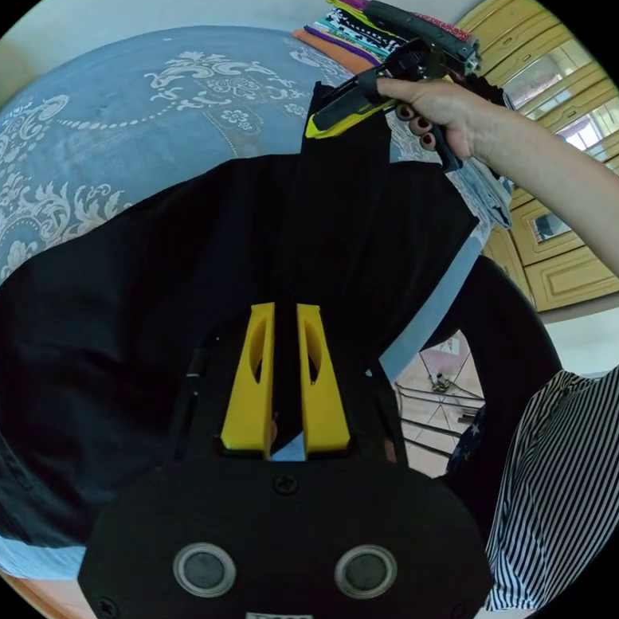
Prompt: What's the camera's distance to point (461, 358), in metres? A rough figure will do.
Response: 2.28 metres

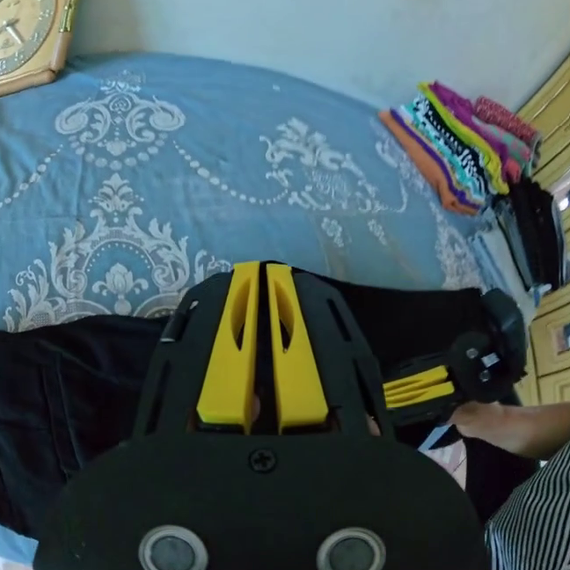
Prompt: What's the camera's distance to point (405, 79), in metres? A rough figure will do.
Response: 1.24 metres

